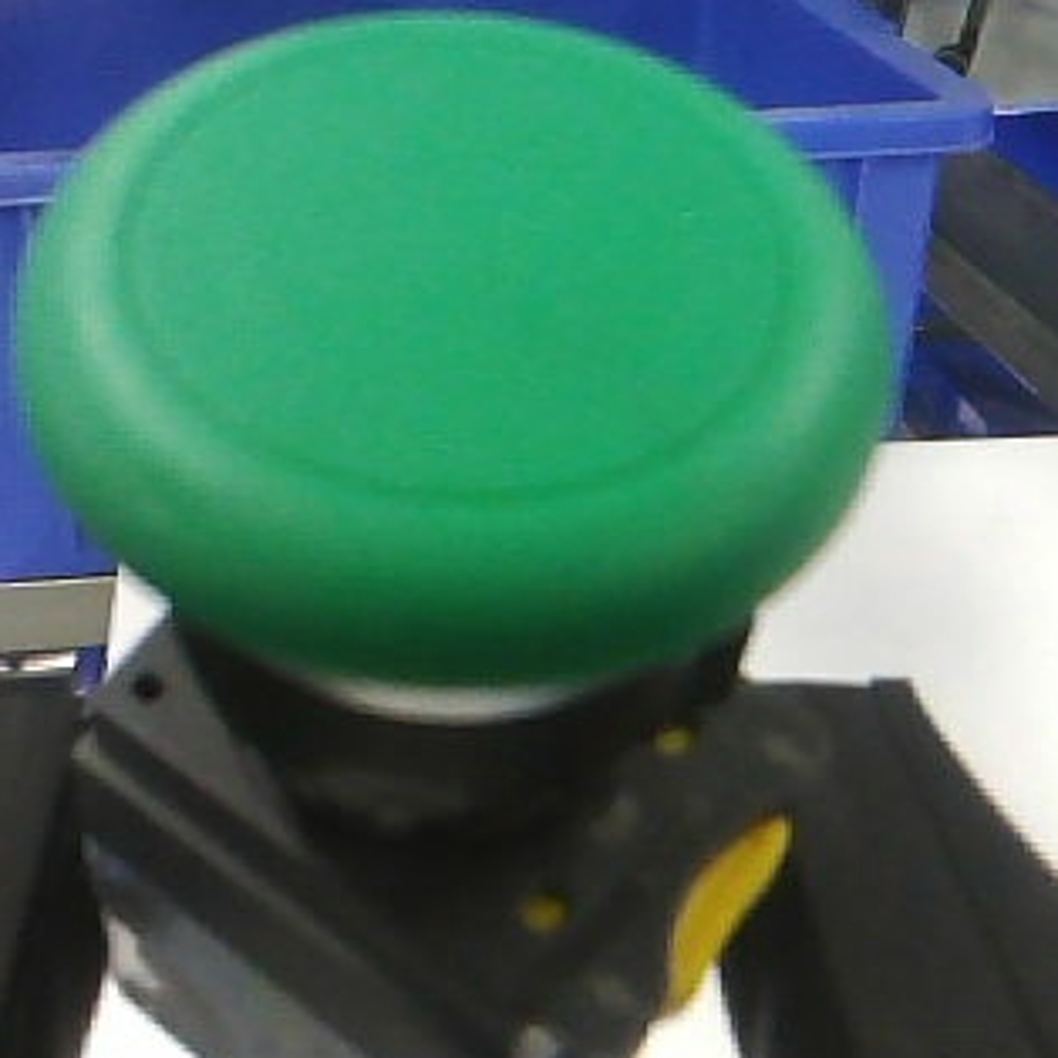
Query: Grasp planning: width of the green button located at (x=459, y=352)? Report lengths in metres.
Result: 0.044 m, roughly.
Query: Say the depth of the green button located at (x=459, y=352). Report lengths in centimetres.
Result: Estimated at 8.2 cm.
